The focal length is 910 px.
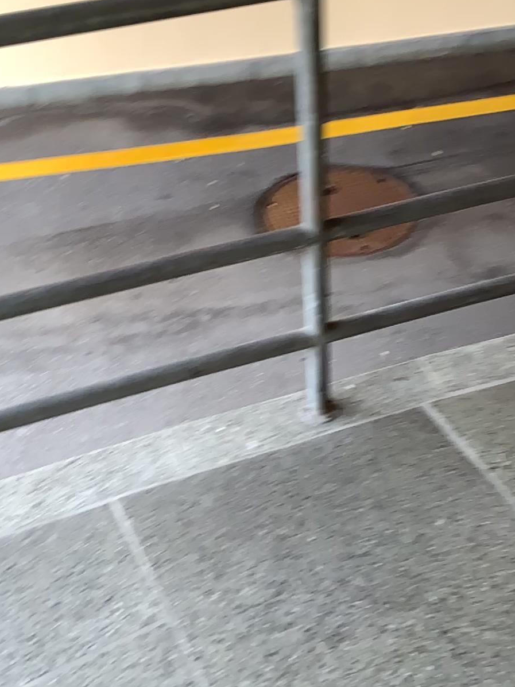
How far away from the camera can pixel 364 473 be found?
1.85 metres

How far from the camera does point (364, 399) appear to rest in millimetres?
2041

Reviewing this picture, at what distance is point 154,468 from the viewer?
6.23 feet

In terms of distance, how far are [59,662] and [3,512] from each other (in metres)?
0.36

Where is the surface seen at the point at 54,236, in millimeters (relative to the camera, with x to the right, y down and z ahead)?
(-927, -493, 4225)

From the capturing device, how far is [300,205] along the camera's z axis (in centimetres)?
161

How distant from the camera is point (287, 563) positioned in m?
1.70

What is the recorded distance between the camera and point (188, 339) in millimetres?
3476

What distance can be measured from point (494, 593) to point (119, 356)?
210 centimetres

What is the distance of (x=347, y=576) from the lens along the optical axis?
1665mm

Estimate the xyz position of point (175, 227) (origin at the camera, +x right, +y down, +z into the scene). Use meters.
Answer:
(-0.38, -0.54, 4.23)

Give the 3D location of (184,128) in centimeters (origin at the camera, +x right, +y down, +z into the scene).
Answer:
(-40, -117, 500)

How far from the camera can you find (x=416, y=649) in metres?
1.54

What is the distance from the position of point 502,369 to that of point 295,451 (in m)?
0.52

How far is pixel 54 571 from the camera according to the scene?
67.5 inches
